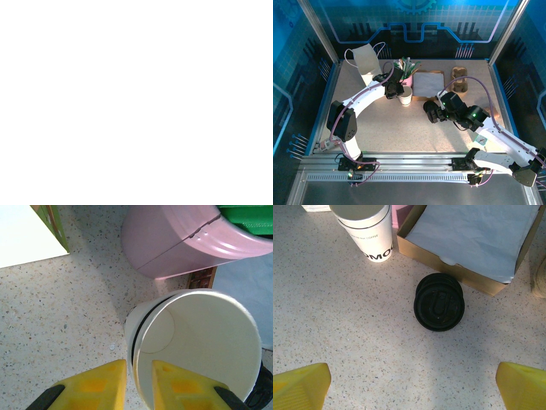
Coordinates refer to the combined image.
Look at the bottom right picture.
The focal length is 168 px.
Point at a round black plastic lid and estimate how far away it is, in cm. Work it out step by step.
Location: (439, 302)
Edges: (414, 307), (463, 307)
Apparent size = 463 - 414 = 49 px
Actual size: about 8.6 cm
Distance = focal length * actual size / apparent size = 168 * 8.6 / 49 = 29.5 cm
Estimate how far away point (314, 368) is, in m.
0.082
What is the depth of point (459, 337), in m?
0.302
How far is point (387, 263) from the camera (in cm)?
34.8
